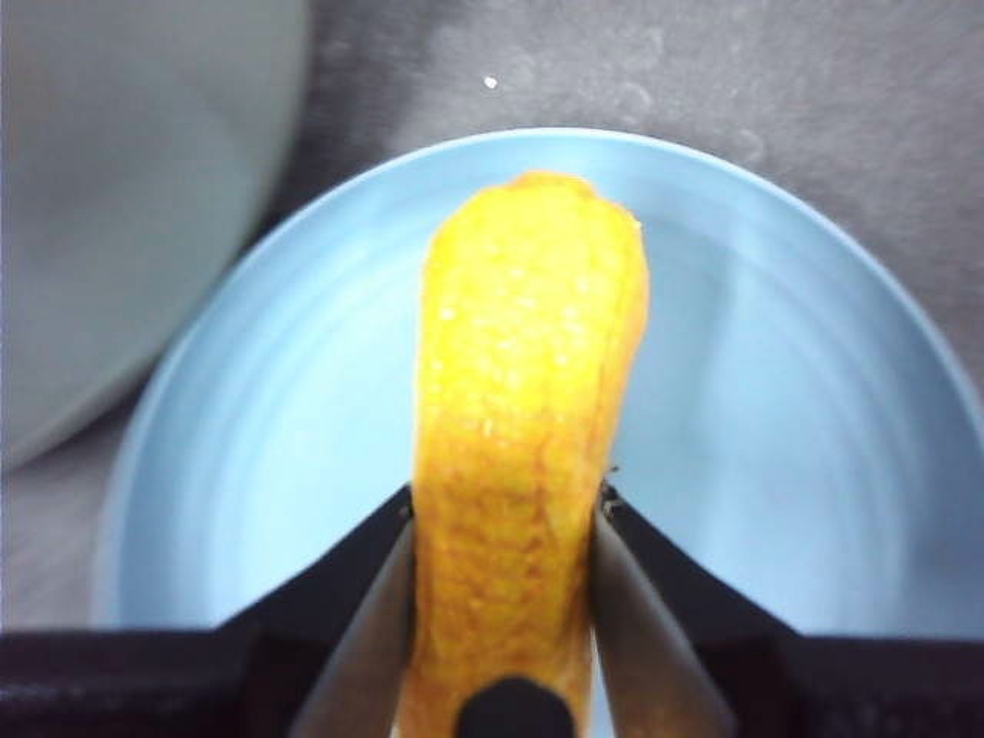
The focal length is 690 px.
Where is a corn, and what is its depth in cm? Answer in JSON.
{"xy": [523, 446], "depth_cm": 10.2}
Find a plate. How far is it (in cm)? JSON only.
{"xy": [800, 446], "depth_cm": 16.6}
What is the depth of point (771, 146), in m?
0.19
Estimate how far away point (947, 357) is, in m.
0.15
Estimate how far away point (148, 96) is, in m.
0.17
